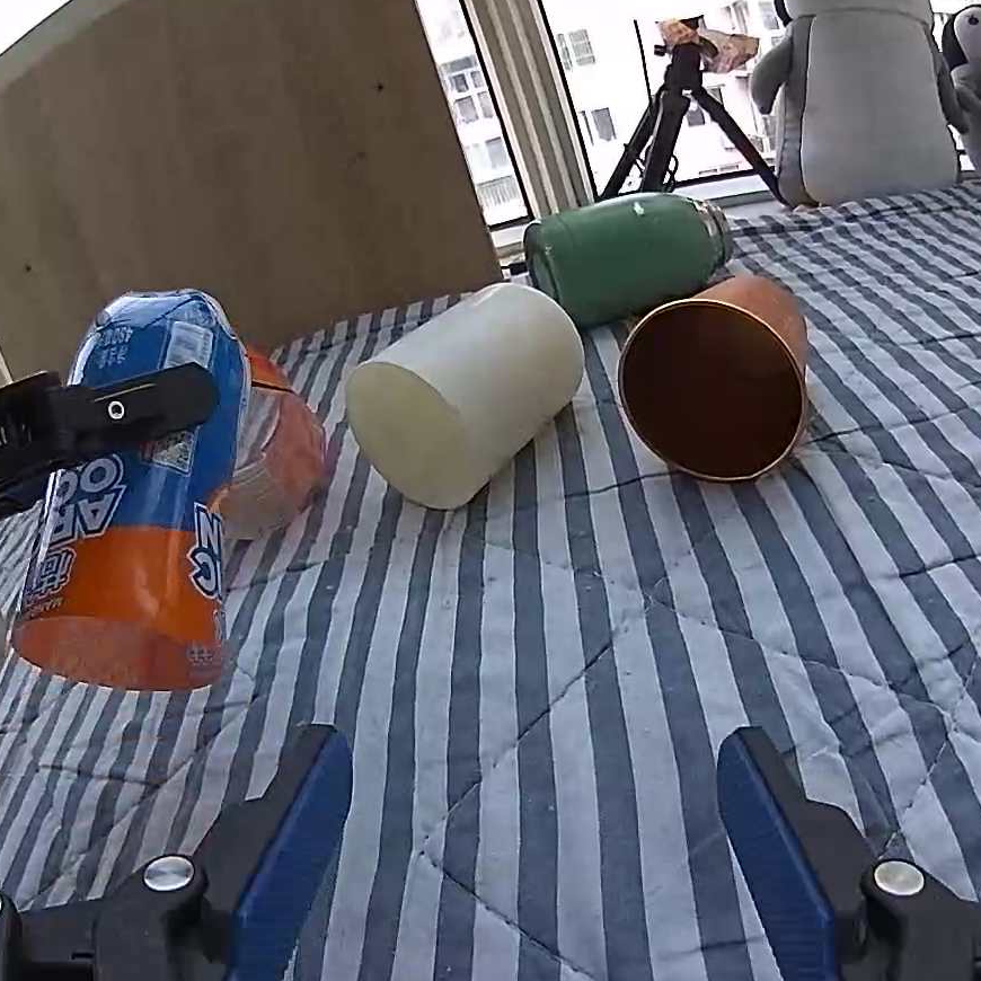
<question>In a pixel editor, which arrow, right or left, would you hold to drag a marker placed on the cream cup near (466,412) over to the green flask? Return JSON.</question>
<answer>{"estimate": "right"}</answer>
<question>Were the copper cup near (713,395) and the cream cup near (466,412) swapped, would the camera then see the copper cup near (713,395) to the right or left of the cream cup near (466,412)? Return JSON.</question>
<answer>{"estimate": "left"}</answer>
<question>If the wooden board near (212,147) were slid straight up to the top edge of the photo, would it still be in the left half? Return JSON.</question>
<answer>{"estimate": "yes"}</answer>
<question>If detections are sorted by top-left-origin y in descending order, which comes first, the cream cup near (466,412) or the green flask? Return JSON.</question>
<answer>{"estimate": "the cream cup"}</answer>
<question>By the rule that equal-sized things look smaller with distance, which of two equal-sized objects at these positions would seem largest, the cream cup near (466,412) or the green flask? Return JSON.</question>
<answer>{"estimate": "the cream cup"}</answer>
